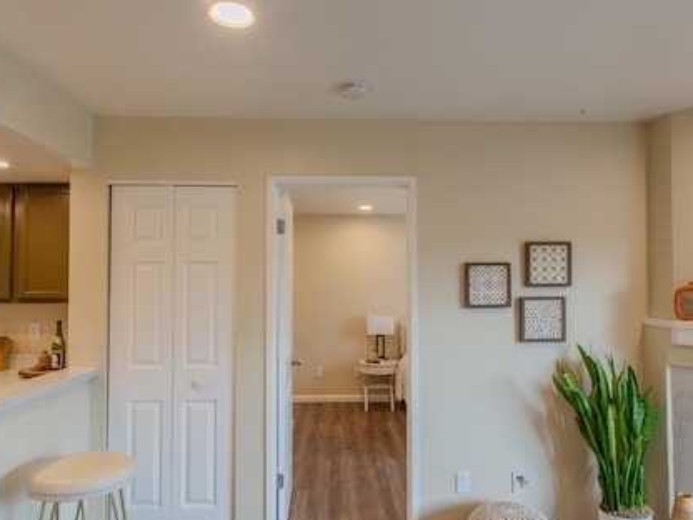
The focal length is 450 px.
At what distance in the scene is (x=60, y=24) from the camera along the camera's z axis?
1.70m

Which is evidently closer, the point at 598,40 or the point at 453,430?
the point at 598,40

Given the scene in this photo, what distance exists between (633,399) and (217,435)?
2.27 m

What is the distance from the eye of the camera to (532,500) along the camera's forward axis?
8.29ft

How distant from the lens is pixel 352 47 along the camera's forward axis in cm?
185

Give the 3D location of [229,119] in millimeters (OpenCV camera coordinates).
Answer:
(-677, -808, 2620)

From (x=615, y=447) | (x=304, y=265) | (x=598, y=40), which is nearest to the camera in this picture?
(x=598, y=40)

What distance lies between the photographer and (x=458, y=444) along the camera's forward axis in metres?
2.54

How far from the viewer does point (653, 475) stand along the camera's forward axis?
2467 millimetres

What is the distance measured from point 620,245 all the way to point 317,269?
386 cm

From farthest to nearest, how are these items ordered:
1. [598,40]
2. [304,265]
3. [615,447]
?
[304,265]
[615,447]
[598,40]

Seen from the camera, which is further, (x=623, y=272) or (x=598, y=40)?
(x=623, y=272)

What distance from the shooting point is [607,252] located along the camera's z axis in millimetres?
2624

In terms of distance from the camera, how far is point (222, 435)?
2.52 m

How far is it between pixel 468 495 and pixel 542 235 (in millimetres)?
1566

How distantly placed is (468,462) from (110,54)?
2.71 meters

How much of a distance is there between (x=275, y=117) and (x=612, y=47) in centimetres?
168

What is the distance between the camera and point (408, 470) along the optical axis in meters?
2.55

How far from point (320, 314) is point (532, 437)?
3.64 meters

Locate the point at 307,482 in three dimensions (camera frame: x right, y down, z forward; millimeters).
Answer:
(-302, 1724, 3412)

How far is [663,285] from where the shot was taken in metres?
2.50

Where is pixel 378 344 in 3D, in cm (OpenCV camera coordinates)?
(43, 111, 583)

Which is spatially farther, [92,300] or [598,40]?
[92,300]
